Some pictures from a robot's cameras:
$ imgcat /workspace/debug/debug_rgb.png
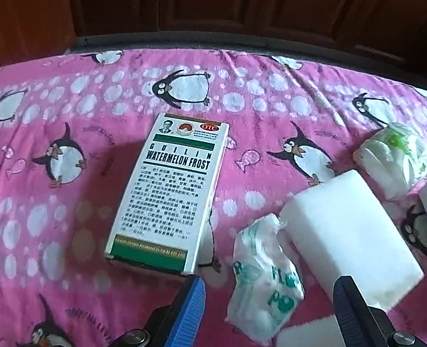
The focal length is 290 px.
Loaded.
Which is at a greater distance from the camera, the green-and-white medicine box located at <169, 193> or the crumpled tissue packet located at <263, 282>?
green-and-white medicine box

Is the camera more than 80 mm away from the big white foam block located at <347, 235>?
yes

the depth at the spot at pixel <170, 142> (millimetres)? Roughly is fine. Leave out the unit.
184

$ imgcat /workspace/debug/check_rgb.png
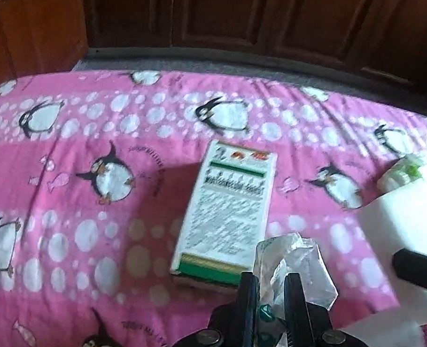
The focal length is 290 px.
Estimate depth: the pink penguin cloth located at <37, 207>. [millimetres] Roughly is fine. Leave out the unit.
205

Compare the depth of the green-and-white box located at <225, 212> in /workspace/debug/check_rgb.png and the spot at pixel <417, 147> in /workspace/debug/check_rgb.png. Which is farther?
spot at pixel <417, 147> in /workspace/debug/check_rgb.png

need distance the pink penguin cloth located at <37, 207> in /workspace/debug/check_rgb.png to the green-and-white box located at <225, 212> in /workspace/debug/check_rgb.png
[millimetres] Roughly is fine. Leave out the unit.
155

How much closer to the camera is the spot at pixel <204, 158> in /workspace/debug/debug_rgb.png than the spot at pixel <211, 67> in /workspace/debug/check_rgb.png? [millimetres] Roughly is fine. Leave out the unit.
1013

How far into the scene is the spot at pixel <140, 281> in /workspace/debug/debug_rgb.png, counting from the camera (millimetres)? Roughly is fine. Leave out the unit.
162

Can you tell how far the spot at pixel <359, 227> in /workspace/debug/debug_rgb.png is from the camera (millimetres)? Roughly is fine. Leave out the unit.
153

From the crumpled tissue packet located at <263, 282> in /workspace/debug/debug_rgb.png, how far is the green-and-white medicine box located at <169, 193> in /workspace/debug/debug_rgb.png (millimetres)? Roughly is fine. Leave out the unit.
73

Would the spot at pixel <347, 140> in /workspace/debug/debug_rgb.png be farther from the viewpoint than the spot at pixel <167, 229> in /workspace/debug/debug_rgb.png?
yes

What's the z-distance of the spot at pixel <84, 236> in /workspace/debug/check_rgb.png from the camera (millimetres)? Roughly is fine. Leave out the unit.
195

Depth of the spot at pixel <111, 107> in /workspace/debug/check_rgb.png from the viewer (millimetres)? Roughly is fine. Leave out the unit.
272

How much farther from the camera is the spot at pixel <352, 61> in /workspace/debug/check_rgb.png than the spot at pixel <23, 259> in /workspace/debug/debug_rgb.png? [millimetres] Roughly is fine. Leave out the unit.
972

